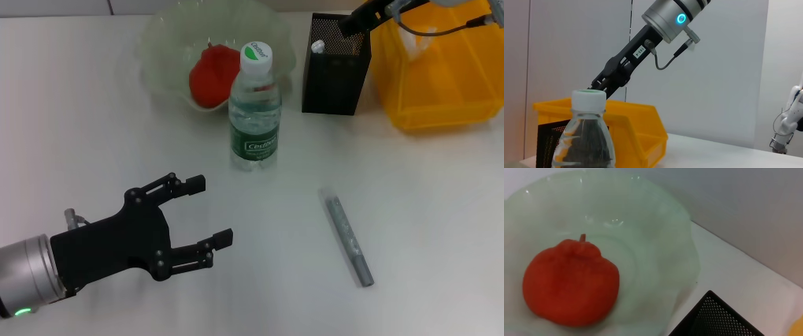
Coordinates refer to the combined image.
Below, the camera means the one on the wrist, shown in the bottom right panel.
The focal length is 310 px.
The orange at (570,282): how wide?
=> 3.4 in.
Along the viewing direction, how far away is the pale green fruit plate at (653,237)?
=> 15.3 in.
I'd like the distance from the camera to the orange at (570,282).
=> 11.2 in.
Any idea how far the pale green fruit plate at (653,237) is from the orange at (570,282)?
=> 5.0 in.
